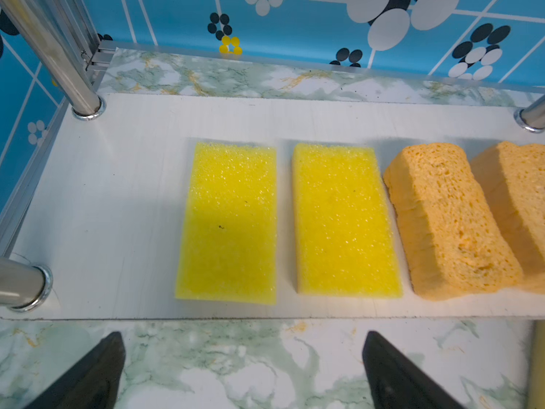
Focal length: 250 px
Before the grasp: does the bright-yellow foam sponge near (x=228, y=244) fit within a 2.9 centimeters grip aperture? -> no
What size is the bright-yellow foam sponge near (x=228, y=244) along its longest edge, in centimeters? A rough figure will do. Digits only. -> 11
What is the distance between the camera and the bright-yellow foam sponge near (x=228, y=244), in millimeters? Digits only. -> 171
